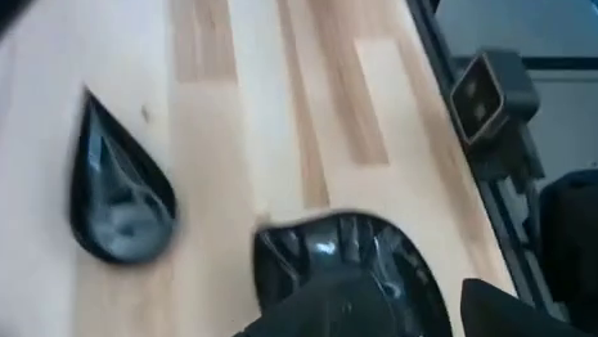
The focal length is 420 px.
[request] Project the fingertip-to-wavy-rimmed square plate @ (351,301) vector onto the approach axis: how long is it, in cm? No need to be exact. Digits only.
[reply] 8
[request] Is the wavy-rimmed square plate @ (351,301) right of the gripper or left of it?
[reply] left
